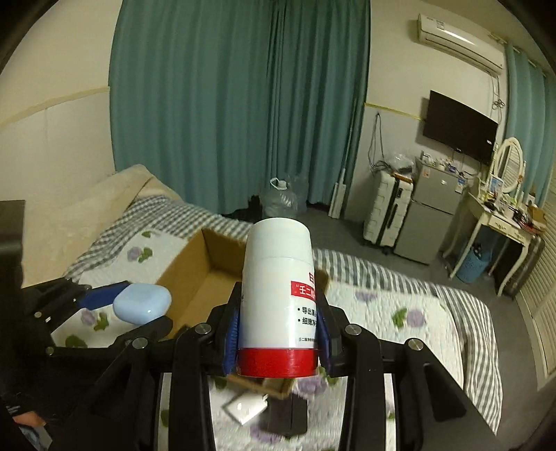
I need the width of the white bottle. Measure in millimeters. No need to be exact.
33 mm

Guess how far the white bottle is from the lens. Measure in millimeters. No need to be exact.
86 mm

